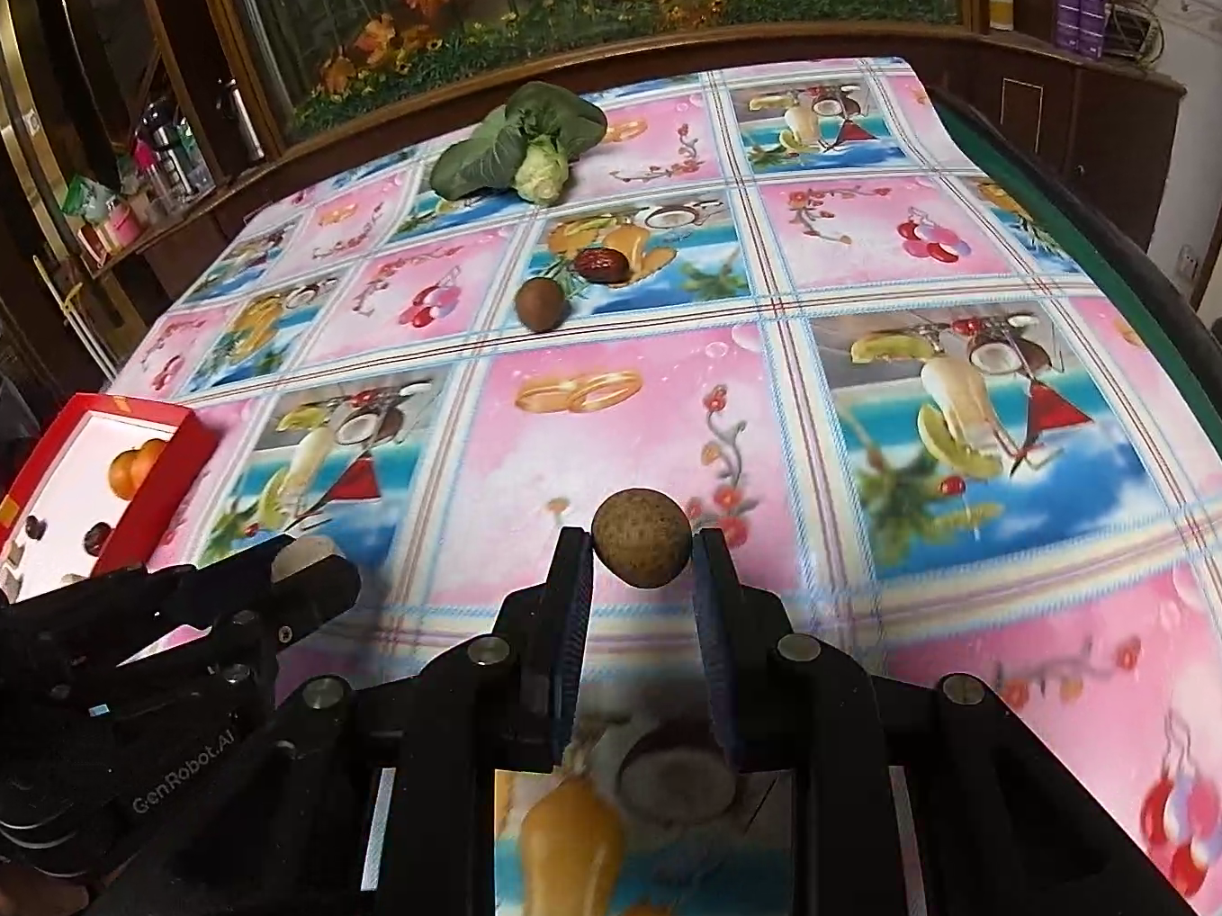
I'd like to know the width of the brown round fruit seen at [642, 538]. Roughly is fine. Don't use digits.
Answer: one inch
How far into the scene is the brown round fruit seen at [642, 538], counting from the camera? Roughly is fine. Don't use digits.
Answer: five inches
